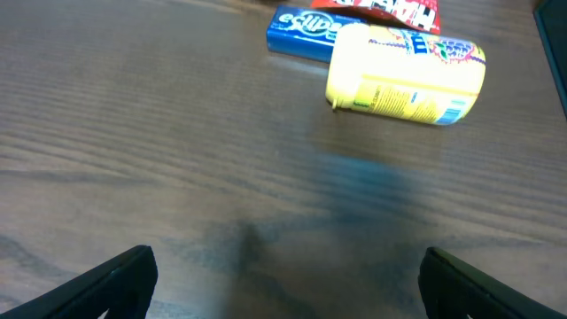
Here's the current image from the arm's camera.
Q: In the camera frame (x forward, y left, z up), what are the coordinates of the red packet if the origin is placed at the point where the gripper's fingertips meet? Use cm.
A: (15.1, -11.3, 16.1)
Q: Along the camera's axes (x forward, y left, z up), how many cm is the blue Oreo pack from the gripper's fingertips in x, in y, and in z? Make each value positive if it lies on that axis's positive side of the fingertips.
A: (13.5, -1.5, 14.0)
Q: How is the yellow bottle positioned relative to the gripper's fingertips? Answer with x, y, z in cm, where the camera axes are x forward, y left, z up.
A: (7.8, -7.4, 8.6)
